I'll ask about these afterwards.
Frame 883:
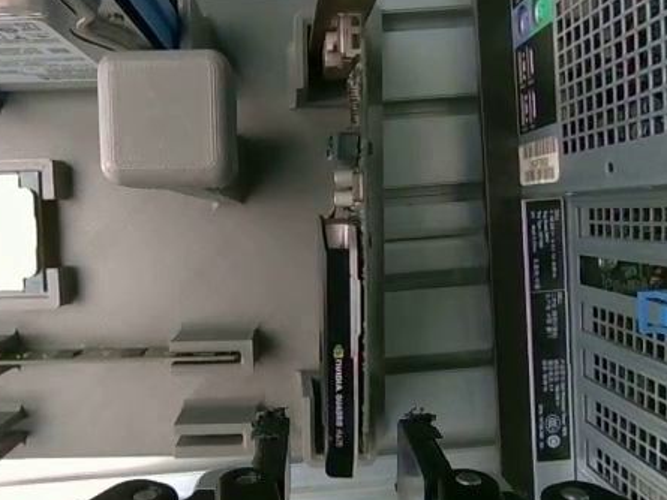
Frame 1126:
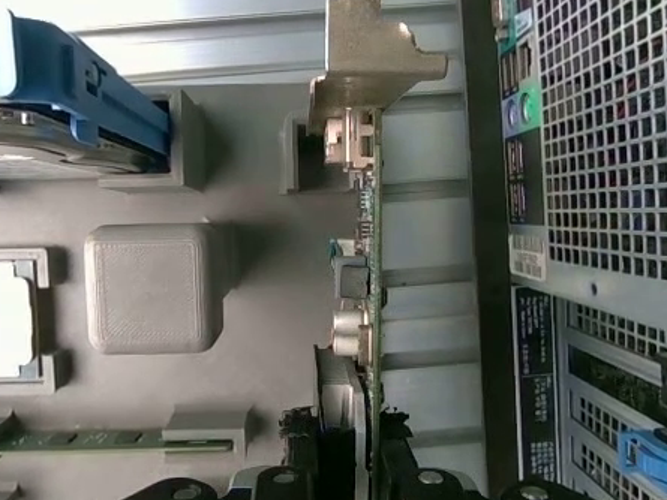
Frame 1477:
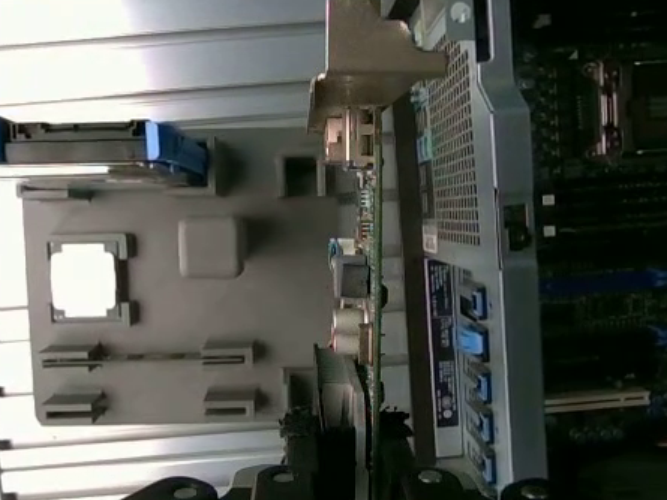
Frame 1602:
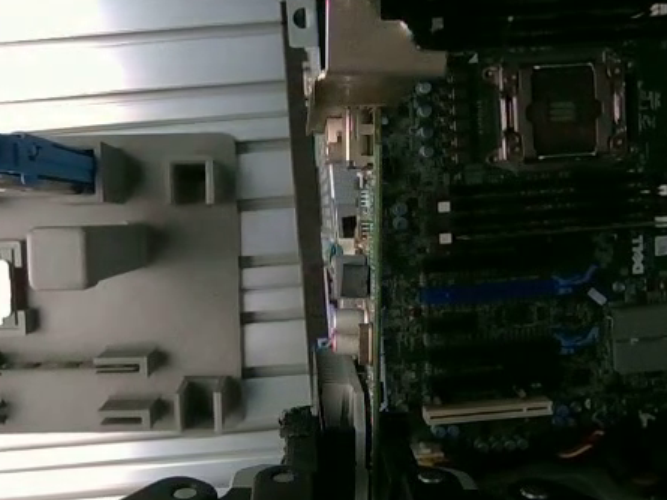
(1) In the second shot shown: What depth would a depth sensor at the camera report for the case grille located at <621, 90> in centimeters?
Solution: 16.9 centimetres.
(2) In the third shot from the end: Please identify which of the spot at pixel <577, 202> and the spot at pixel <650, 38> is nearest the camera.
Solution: It's the spot at pixel <650, 38>.
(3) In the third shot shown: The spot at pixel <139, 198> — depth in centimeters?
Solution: The camera is 40.5 centimetres from the spot at pixel <139, 198>.
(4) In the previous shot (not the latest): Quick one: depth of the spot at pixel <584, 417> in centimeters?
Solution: I'd say 41.4 centimetres.
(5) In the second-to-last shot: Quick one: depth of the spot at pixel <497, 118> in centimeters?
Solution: It's roughly 25.1 centimetres from the lens.
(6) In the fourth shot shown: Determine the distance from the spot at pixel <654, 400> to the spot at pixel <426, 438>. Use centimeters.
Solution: Roughly 16.2 centimetres.
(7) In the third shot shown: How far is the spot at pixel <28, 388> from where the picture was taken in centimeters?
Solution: Roughly 41.7 centimetres.
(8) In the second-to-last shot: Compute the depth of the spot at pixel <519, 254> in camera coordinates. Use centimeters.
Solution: Roughly 25.6 centimetres.
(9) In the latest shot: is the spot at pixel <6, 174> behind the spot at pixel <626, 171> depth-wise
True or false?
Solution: false
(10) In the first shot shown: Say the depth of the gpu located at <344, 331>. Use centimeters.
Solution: Estimated at 19.7 centimetres.
